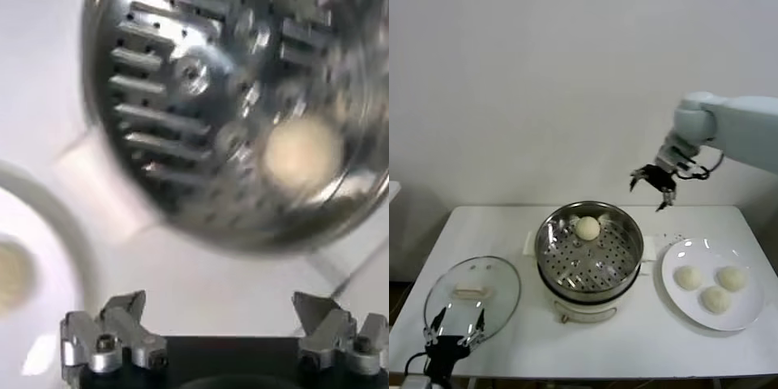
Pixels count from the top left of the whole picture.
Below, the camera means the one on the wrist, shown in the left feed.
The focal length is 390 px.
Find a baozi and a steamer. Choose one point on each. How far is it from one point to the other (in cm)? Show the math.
Baozi: at (299, 155), depth ≈ 34.8 cm
Steamer: at (175, 95), depth ≈ 34.8 cm
Difference across the image ≈ 12.4 cm
Depth difference = 34.8 - 34.8 = 0.0 cm
Distance = √(difference across the image² + depth difference²) = √(12.4² + 0.0²) = 12.4 cm
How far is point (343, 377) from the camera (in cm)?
14.2
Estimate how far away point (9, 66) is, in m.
0.441
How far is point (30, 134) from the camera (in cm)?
45.2
